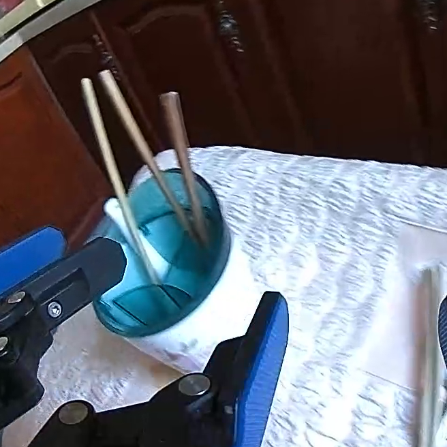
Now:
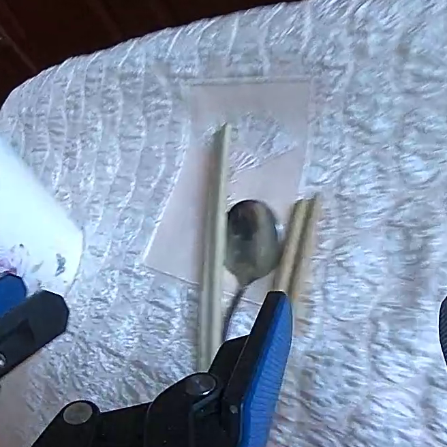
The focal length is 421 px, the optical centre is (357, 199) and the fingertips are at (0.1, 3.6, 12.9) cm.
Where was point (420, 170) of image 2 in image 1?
out of view
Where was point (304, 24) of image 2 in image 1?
out of view
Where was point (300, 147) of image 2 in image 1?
out of view
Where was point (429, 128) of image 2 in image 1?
out of view
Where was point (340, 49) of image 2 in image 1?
out of view
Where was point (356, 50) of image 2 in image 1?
out of view
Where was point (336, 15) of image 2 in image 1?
out of view
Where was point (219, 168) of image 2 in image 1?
[431, 301]
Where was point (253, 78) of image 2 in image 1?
out of view
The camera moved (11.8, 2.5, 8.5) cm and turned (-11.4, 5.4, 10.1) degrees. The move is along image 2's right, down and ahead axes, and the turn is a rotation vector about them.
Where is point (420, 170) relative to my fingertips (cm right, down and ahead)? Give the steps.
In image 1: out of view, so can't triangulate
Estimated depth ~ 20.9 cm
Right of the camera = (x - centre x) * depth / focal length = (420 - 357) * 20.9 / 421 = 3.1 cm
Down from the camera = (y - centre y) * depth / focal length = (170 - 199) * 20.9 / 421 = -1.4 cm
From the fingertips = (right, down, depth) - fingertips = (3.1, -1.4, 20.9) - (0.1, 3.6, 12.9) = (3.0, -5.0, 8.0) cm
Between the fingers? no
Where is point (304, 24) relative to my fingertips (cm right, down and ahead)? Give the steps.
In image 1: out of view, so can't triangulate
Estimated depth ~ 23.2 cm
Right of the camera ~ -3.1 cm
Down from the camera ~ -10.4 cm
From the fingertips = (right, down, depth) - fingertips = (-3.1, -10.4, 23.2) - (0.1, 3.6, 12.9) = (-3.2, -14.0, 10.3) cm
Between the fingers? no
